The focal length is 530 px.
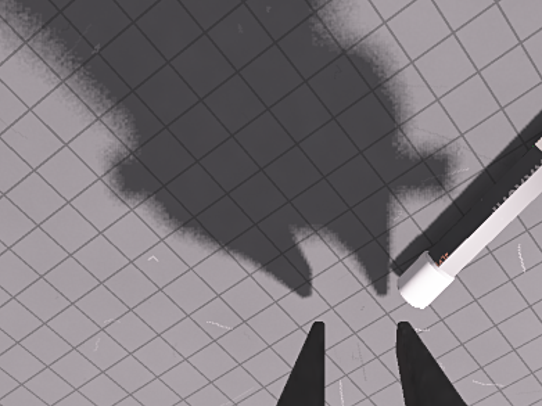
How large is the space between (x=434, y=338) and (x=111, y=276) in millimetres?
100

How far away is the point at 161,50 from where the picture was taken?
0.432 feet

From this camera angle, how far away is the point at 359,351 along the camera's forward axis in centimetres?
17.1

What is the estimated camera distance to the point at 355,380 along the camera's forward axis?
17.7 cm

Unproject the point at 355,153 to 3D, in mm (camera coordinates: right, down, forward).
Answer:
(23, -13, 140)

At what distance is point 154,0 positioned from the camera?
0.13 m

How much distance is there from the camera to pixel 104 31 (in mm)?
131

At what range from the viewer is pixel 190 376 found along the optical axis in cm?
18.0

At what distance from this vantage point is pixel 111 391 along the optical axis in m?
0.18

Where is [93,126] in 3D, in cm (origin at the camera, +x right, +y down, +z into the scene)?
(-4.6, -2.0, 14.3)

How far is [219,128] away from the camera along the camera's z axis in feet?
0.46

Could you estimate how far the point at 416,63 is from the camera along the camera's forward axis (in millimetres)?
128

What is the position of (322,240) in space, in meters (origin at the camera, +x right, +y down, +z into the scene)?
(0.015, 0.011, 0.153)
